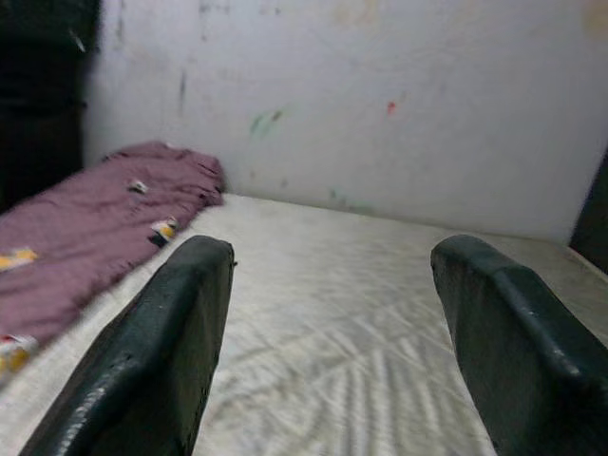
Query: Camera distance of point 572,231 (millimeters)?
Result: I'd estimate 1290 mm.
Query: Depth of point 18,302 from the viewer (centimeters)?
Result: Roughly 66.9 cm from the viewpoint.
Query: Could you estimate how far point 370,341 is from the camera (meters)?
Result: That's 0.715 m.
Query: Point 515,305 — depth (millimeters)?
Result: Depth: 68 mm.
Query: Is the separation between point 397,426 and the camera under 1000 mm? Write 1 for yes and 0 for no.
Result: 1
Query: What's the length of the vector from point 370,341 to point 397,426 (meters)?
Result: Best guess: 0.182 m.
